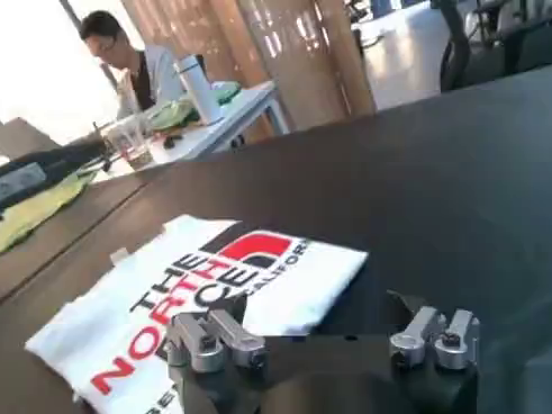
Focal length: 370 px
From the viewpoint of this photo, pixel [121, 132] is 98.5 cm away.
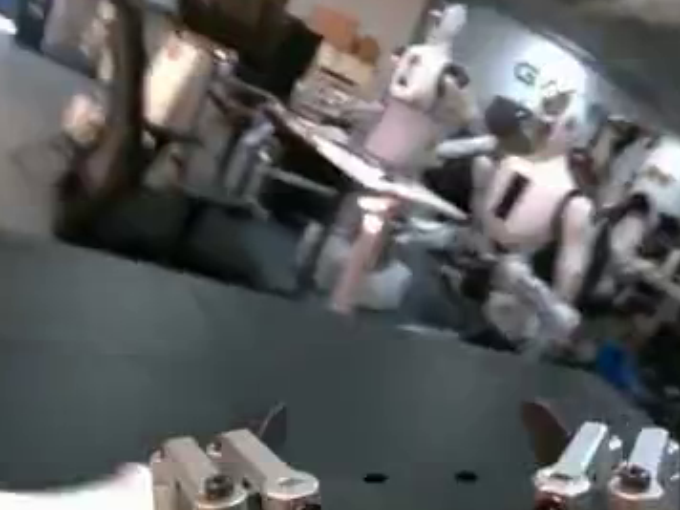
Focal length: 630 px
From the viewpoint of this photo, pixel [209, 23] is 225.8 cm away.
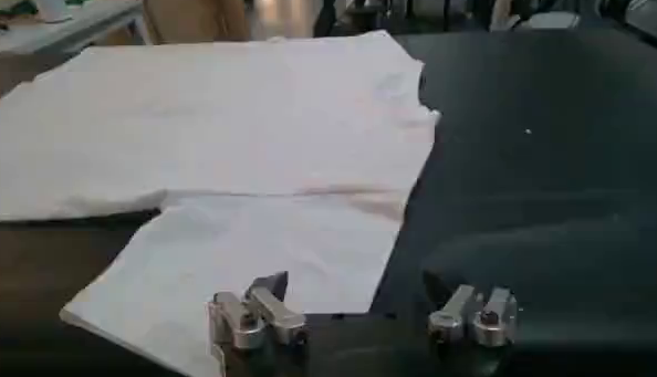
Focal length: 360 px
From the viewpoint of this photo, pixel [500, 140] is 37.1 cm away.
